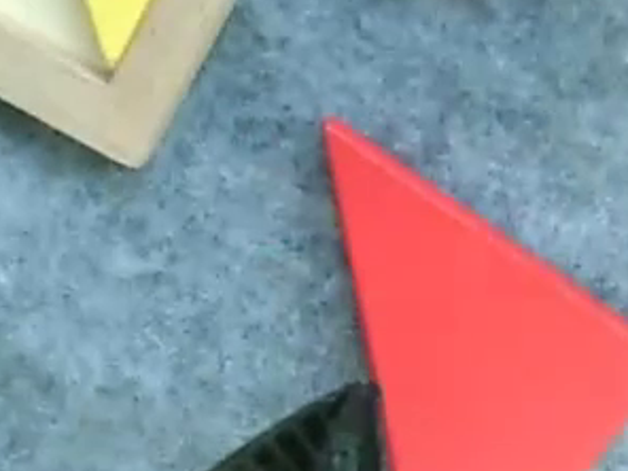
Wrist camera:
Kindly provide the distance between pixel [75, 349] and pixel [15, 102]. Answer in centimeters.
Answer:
roughly 4.2 centimeters
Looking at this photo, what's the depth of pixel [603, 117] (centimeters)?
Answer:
roughly 15.1 centimeters
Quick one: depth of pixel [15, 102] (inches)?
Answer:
roughly 5.9 inches
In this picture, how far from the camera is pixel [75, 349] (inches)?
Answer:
roughly 6.6 inches
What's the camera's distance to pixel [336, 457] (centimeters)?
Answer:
roughly 11.2 centimeters
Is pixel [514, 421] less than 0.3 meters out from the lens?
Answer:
yes
